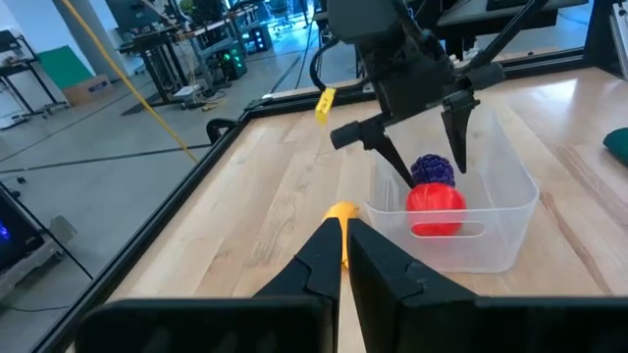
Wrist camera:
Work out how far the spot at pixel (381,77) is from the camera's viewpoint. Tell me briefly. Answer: It's 30.4 cm away.
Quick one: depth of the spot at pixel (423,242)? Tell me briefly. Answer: Maybe 27.2 cm.
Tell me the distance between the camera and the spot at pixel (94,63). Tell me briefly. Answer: Maybe 570.2 cm.
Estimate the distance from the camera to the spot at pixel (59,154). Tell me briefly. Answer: Looks like 384.0 cm.
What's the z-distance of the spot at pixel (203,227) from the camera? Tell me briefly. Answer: Close to 44.3 cm.
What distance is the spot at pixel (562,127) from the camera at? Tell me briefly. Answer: The camera is 45.1 cm from the spot at pixel (562,127).
